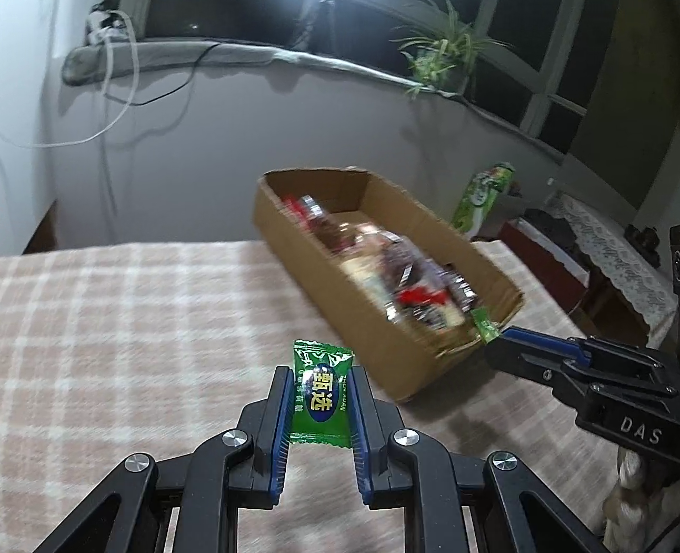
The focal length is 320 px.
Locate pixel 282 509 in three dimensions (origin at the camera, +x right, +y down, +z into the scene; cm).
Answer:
(-3.0, 12.9, 14.4)

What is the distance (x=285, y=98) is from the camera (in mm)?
581

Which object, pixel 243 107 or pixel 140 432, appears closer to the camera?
pixel 140 432

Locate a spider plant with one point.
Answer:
(441,56)

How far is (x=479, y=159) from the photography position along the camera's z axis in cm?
86.4

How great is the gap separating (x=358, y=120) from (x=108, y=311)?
0.64 meters

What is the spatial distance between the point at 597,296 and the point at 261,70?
4.443 ft

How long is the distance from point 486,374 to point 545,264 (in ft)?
2.12

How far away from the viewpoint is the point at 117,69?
39.3 cm

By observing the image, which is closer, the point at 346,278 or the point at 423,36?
the point at 346,278

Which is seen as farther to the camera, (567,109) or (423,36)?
(567,109)

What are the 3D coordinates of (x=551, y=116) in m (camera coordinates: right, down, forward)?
(1.453, -1.100, 1.662)

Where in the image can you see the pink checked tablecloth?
(62, 338)

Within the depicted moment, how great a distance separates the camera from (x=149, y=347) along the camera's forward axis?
0.652 feet

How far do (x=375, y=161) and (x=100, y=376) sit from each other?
0.73 m

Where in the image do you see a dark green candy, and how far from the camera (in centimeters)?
(320, 395), 10.7 centimeters

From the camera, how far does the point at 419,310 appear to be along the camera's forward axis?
0.731 ft

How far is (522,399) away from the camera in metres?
0.26

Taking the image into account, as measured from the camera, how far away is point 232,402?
19.0 centimetres

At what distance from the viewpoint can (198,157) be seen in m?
0.59

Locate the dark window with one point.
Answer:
[232, 8]
